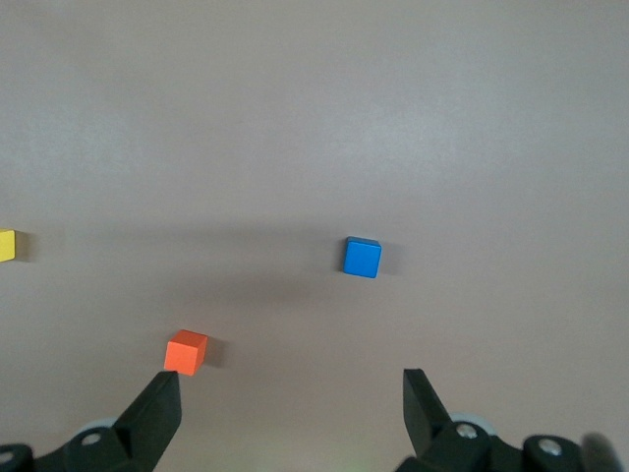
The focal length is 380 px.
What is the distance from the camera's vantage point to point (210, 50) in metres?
0.574

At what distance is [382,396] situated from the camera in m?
0.650

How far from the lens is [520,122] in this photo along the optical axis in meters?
0.565

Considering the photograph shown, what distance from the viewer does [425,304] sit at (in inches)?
24.35

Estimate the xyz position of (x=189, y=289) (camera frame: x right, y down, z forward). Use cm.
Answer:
(-21.5, 8.8, 63.9)

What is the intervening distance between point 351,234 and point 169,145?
1.055 ft

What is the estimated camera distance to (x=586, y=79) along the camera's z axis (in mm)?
549

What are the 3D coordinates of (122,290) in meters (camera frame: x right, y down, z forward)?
(-0.332, 0.091, 0.646)

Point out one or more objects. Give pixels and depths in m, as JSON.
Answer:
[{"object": "orange-red cube", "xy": [186, 352], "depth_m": 0.604}]

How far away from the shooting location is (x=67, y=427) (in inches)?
27.45

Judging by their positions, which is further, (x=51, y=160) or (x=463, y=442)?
(x=51, y=160)

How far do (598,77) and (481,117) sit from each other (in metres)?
0.172

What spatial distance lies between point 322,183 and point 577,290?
439 mm

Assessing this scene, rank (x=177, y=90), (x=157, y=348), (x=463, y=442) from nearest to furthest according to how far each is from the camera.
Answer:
1. (x=463, y=442)
2. (x=177, y=90)
3. (x=157, y=348)

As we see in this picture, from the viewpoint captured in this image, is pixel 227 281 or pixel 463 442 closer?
pixel 463 442

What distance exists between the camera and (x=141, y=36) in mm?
576

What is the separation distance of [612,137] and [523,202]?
0.156 m

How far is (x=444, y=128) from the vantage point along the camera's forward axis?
57.2cm
